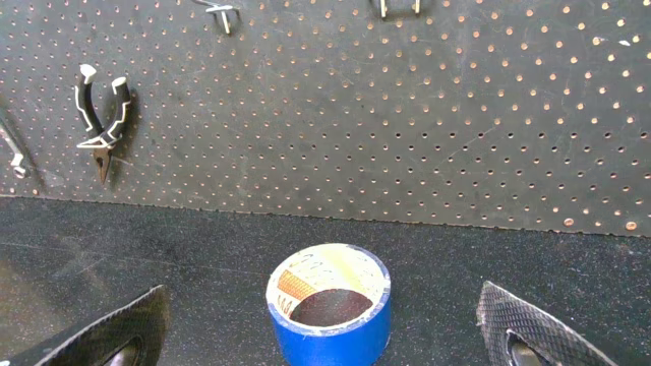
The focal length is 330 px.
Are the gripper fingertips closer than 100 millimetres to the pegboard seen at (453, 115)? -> no
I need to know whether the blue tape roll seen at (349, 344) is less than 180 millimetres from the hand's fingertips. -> yes
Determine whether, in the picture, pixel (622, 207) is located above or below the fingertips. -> above
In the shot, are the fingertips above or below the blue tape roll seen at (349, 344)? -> above
